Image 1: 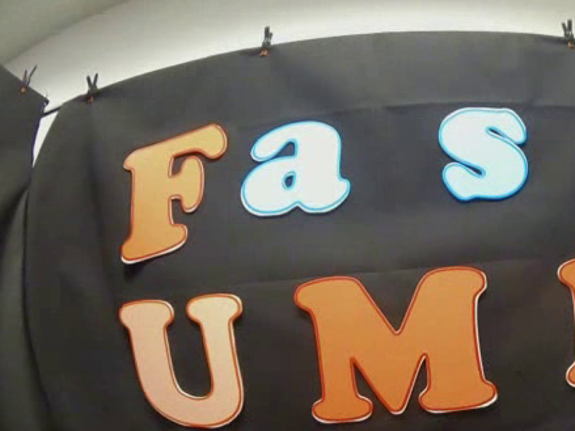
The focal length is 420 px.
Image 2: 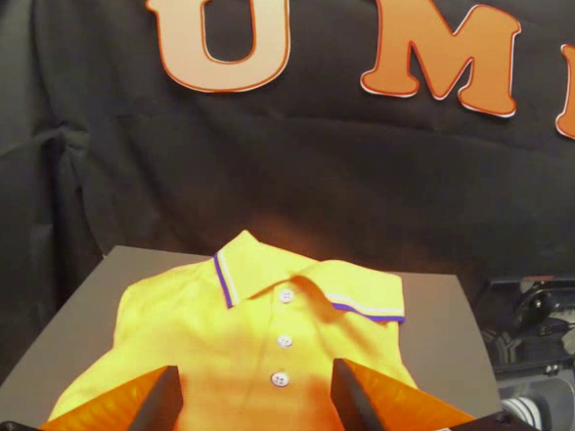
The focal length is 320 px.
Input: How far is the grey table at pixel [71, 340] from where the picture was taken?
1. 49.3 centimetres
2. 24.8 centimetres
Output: 2
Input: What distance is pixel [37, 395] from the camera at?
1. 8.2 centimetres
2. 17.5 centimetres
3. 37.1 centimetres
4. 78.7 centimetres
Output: 2
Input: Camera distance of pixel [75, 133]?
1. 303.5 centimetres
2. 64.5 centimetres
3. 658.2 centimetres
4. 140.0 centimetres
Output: 2
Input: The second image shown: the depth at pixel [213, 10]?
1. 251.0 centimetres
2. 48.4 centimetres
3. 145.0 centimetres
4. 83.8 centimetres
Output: 2
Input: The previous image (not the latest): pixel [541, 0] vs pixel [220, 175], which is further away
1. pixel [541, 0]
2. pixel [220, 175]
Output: 1
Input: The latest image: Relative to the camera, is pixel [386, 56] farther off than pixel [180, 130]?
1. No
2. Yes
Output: 1
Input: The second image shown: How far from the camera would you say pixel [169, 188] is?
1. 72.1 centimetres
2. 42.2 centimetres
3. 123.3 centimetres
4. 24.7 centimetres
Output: 1
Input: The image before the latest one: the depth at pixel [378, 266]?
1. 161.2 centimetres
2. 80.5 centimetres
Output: 2
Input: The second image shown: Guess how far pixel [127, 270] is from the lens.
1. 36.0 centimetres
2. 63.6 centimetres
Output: 1
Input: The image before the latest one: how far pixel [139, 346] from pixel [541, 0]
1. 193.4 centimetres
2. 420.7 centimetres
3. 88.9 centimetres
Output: 1
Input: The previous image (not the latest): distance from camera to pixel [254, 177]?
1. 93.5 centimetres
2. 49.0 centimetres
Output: 1
